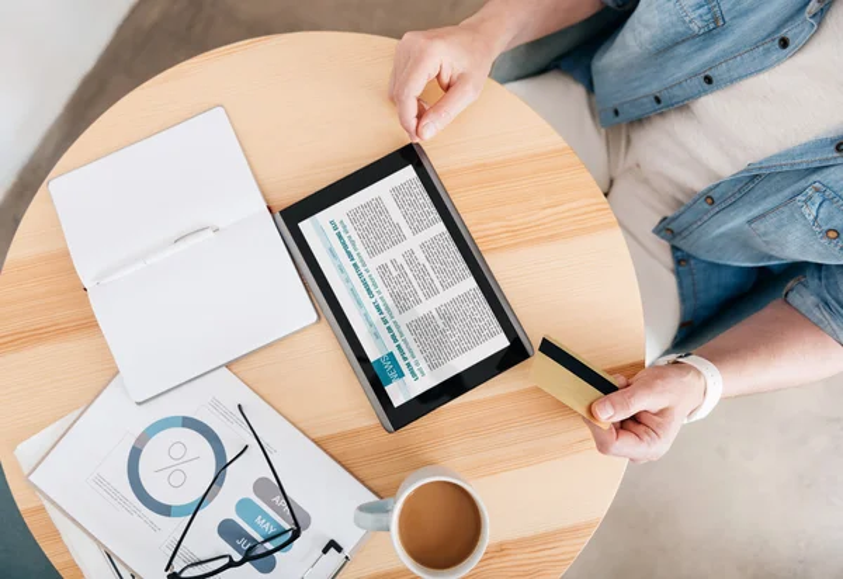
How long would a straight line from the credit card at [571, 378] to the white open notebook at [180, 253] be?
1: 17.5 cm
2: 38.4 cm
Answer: 2: 38.4 cm
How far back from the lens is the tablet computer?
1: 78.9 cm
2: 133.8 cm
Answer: 1: 78.9 cm
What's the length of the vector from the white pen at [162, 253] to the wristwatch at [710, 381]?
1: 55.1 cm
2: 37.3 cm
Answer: 1: 55.1 cm
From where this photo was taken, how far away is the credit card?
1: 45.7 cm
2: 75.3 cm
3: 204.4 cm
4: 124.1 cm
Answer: 2: 75.3 cm
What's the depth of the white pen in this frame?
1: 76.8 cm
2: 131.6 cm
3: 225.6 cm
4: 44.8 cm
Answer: 1: 76.8 cm
